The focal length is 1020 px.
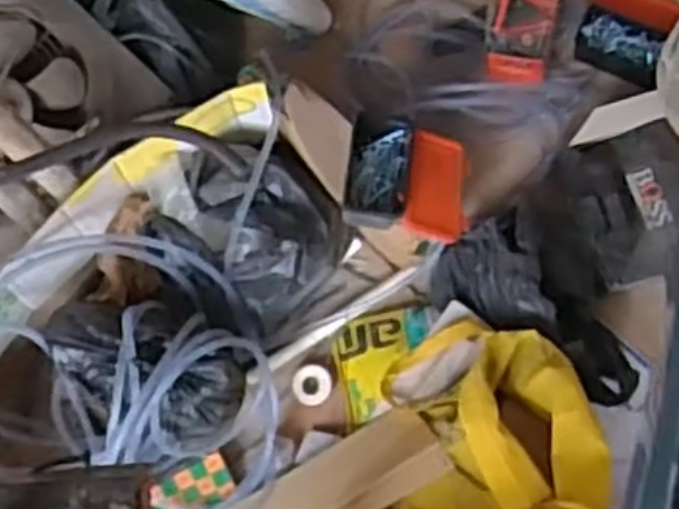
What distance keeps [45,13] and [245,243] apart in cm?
42.0

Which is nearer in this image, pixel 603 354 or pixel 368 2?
pixel 603 354

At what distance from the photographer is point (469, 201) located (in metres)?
1.559

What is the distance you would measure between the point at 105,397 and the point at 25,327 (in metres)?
0.141

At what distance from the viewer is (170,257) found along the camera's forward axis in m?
1.288

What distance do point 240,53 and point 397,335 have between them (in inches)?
17.82

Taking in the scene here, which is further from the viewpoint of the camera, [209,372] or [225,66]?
[225,66]

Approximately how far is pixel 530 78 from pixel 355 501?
2.033 ft

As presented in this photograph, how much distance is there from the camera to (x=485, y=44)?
1.474m

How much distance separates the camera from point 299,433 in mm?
1382

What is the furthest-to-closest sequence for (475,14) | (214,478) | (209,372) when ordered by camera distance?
(475,14) → (214,478) → (209,372)

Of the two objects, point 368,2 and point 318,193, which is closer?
point 318,193

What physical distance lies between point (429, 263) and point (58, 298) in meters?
0.487

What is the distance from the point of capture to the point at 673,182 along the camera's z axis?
137.5 cm

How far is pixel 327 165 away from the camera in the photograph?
1285mm

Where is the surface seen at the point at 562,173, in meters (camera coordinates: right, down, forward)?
(0.313, -0.114, 1.410)

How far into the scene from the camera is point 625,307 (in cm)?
140.8

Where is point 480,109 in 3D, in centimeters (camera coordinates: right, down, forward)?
(20.5, -21.0, 145.6)

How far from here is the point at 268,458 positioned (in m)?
1.319

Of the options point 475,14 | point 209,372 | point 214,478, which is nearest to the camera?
point 209,372

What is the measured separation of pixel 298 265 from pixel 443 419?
0.882 feet

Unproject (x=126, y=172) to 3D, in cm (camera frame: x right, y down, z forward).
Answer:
(-26.2, -10.3, 125.8)

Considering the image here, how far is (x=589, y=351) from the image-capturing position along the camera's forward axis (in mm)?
1349
